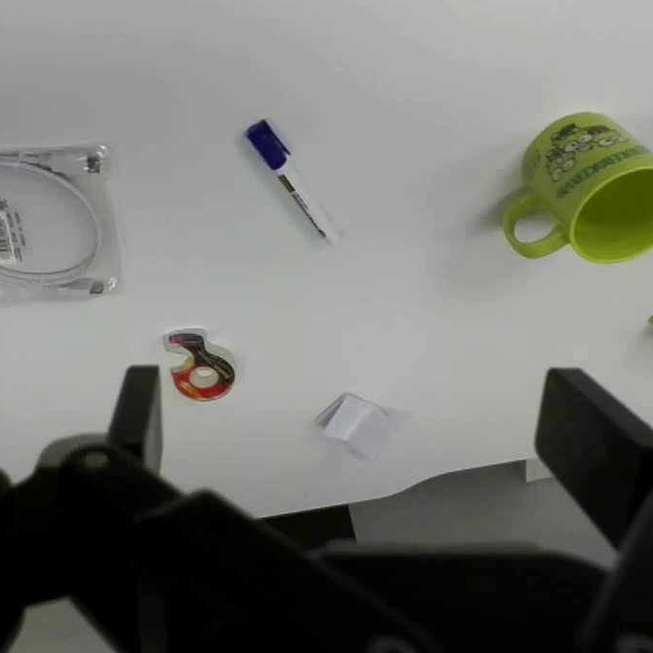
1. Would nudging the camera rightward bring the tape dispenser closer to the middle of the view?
No
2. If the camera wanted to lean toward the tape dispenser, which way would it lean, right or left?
Left
